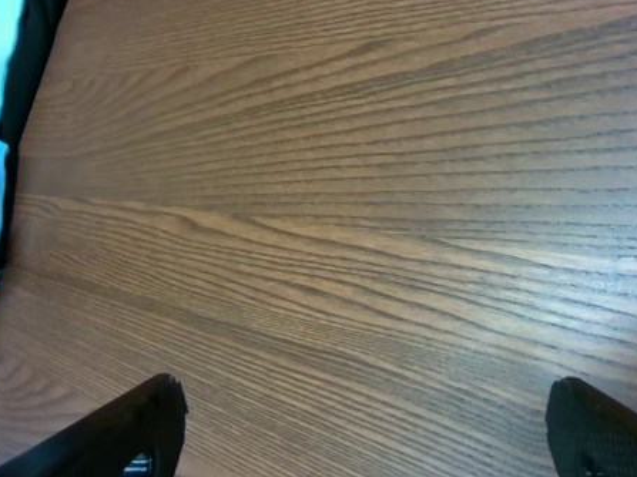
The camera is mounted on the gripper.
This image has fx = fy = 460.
Compared with point (181,40), is point (295,356) closer to the camera? Answer yes or no.
=> yes
distance camera point (462,464)
In mm, please.
=> 215 millimeters
How far off is point (452,160) from whoever took this picture? In mm, please.
=> 243 millimeters
What's the camera depth reading for point (261,242)? In mm, please.
=> 313 millimeters
Distance between point (462,464) and point (523,32) please
In mm, please.
=> 221 millimeters
